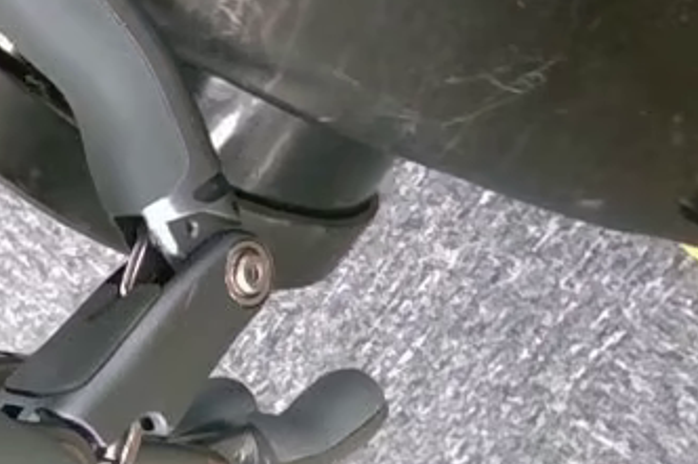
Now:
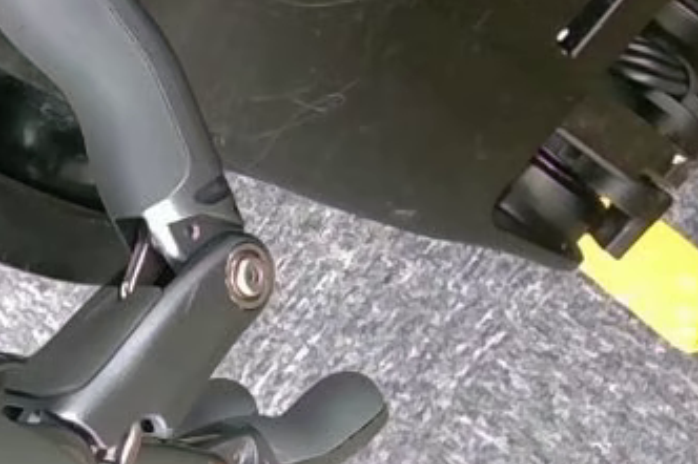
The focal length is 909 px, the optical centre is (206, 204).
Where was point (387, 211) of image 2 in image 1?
[573, 201]
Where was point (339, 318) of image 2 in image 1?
[444, 319]
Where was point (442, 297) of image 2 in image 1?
[554, 295]
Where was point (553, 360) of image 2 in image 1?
[678, 360]
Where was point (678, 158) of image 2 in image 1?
out of view
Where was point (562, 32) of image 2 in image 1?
out of view
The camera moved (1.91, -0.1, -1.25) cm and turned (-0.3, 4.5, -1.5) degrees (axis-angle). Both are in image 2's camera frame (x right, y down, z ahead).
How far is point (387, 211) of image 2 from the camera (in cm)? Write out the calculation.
Same point in image 1: (573, 201)
Lens distortion: small
With the camera's turn undone = (573, 201) rotated by (0.3, -4.5, 1.5) degrees = (492, 205)
Disparity in x = 492 − 387 = 105 px
Pixels from centre = 492 − 206 = 286 px
Depth = (focal length × move right − pixels from centre × move ahead) / disparity = (909 × 1.91 − 286 × (-1.25)) / 105 = (1736.19 − (-357.5)) / 105 = 2093.69 / 105 = 19.9 cm
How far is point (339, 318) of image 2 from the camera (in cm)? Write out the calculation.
Same point in image 1: (444, 319)
Lens distortion: small
With the camera's turn undone = (444, 319) rotated by (0.3, -4.5, 1.5) degrees = (366, 317)
Disparity in x = 366 − 339 = 27 px
Pixels from centre = 366 − 206 = 160 px
Depth = (focal length × move right − pixels from centre × move ahead) / disparity = (909 × 1.91 − 160 × (-1.25)) / 27 = (1736.19 − (-200)) / 27 = 1936.19 / 27 = 71.7 cm
